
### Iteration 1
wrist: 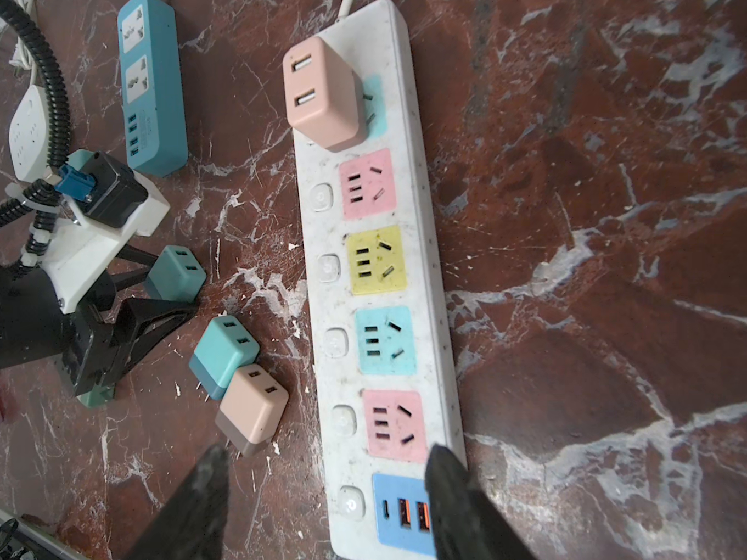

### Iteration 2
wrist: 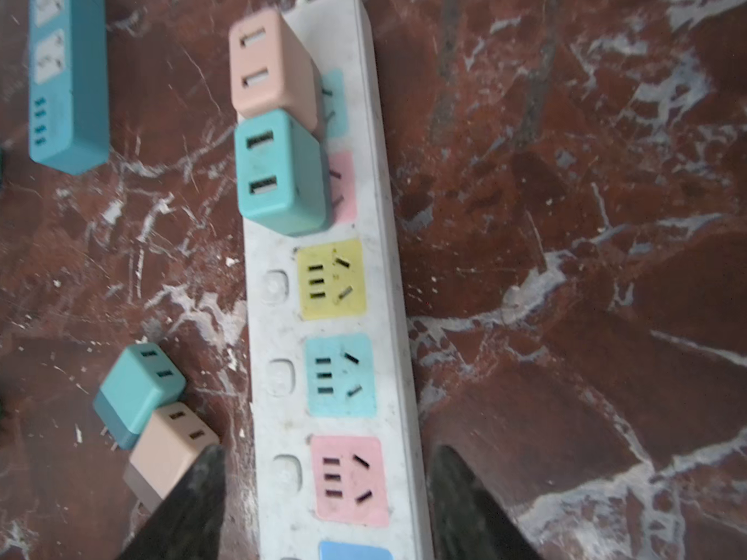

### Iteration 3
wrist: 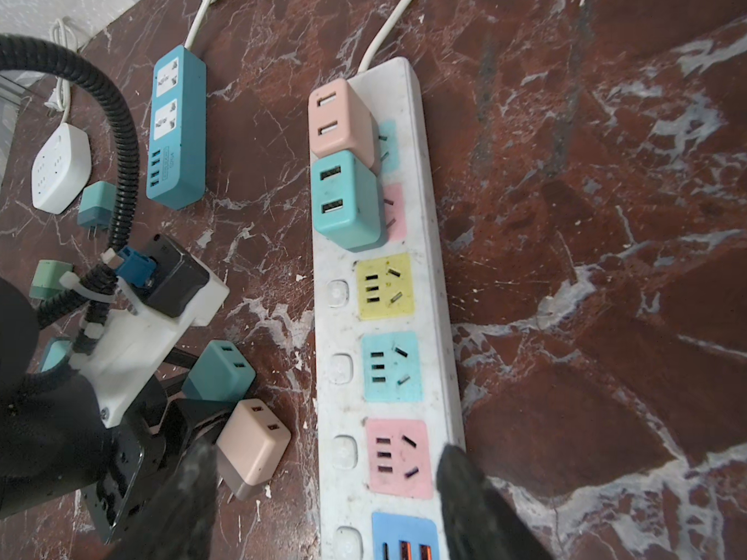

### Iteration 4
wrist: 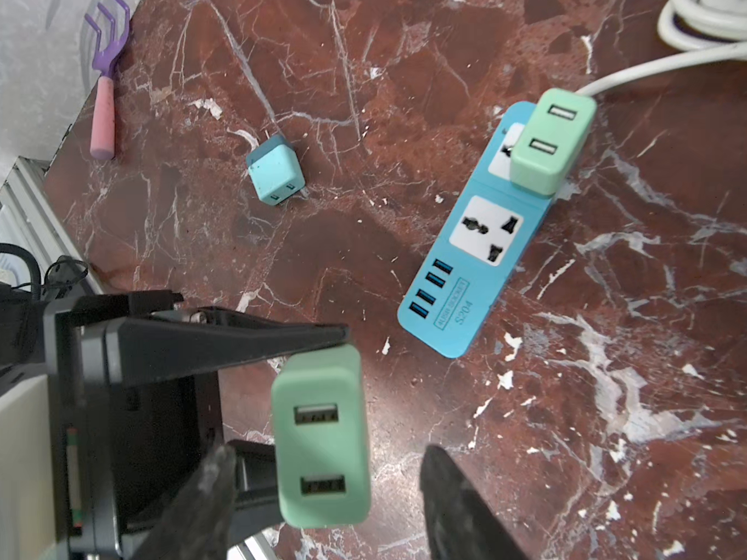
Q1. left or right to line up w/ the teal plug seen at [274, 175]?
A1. left

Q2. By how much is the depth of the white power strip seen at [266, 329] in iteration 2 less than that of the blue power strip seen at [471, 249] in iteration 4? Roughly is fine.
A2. 5 cm

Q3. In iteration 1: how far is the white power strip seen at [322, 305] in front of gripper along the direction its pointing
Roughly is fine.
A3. 13 cm

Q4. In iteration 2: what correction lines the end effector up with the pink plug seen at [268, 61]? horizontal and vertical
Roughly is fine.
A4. left: 2 cm and up: 8 cm

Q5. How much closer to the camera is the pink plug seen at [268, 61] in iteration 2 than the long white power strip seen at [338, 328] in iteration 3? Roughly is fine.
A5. 8 cm

